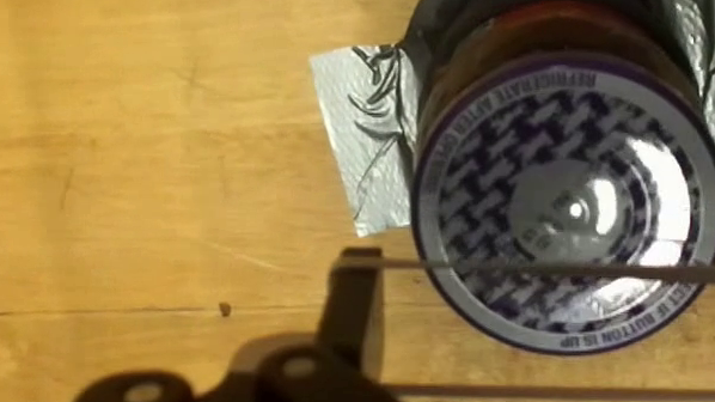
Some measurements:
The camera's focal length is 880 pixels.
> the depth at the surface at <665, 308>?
18.2 cm.
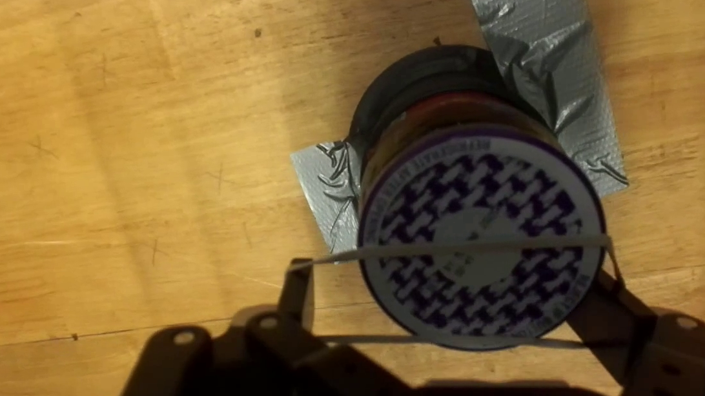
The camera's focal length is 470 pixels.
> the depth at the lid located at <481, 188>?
12.3 cm.
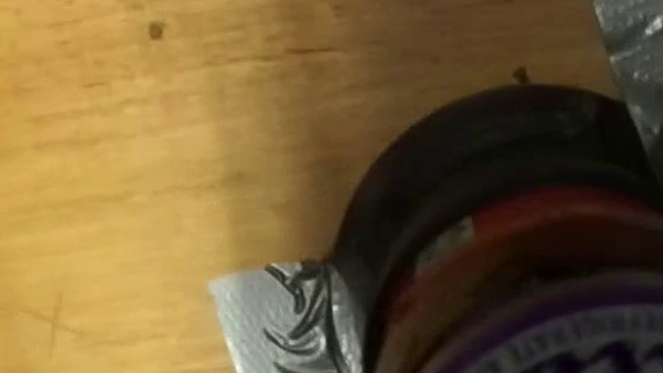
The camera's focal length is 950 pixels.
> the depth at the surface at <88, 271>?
25.9 cm.
